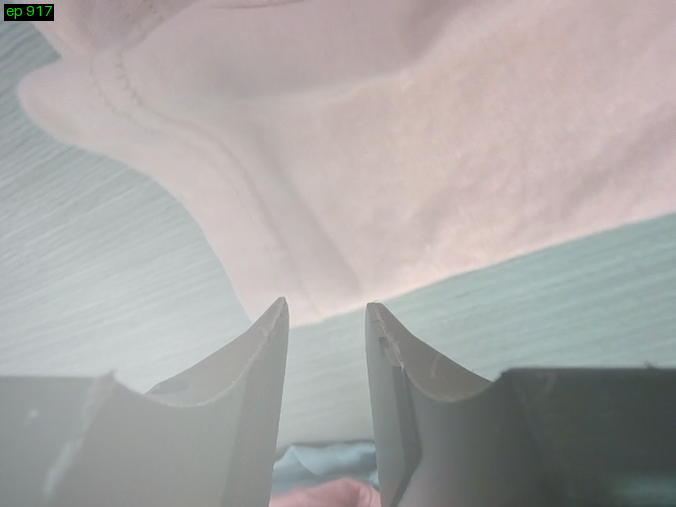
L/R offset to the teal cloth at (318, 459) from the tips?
Left 1.0 cm
